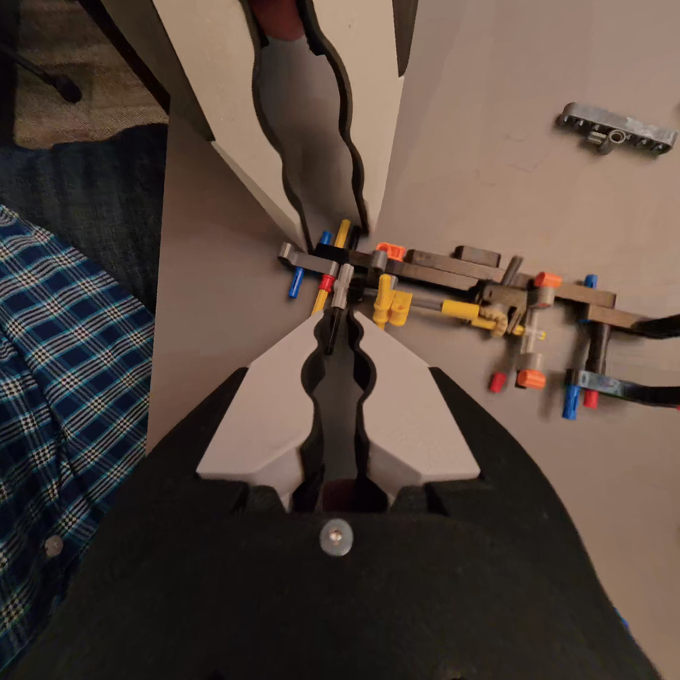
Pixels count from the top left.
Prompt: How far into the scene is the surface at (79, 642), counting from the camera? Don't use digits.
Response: four centimetres

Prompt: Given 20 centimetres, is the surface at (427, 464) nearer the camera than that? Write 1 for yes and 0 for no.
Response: 1

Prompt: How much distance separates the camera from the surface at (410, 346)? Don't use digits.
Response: fifteen centimetres

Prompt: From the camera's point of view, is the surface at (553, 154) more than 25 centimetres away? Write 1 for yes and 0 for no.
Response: 0

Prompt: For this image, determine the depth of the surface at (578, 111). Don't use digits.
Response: fifteen centimetres

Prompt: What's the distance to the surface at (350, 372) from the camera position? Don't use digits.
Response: fifteen centimetres

